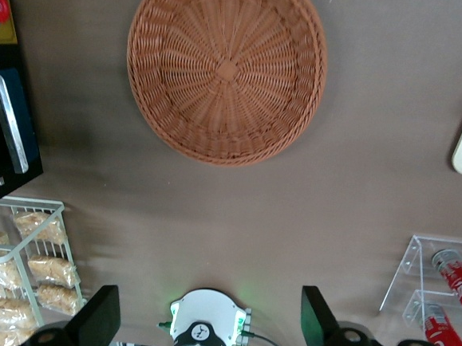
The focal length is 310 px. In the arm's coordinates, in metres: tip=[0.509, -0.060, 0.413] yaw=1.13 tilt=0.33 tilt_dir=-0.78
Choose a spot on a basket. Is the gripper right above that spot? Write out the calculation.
Basket: pixel (227, 76)
Where the gripper would land: (253, 112)
Gap right in the image ≈ -0.042 m
Gap up in the image ≈ 0.059 m
Image right, in the arm's axes = (cos(yaw), sin(yaw)) = (cos(1.13), sin(1.13)) = (0.427, 0.904)
Image up, in the arm's axes = (-sin(yaw), cos(yaw)) = (-0.904, 0.427)
Move = gap right × image right + gap up × image up = -0.042 × (0.427, 0.904) + 0.059 × (-0.904, 0.427) = (-0.071, -0.013) m
Goal = tip + move = (0.509, -0.060) + (-0.071, -0.013) = (0.438, -0.073) m
Distance to move = √((-0.071)² + (-0.013)²) = 0.072 m
Lined up (within 0.02 m)? 0.072 ≥ 0.02, so no
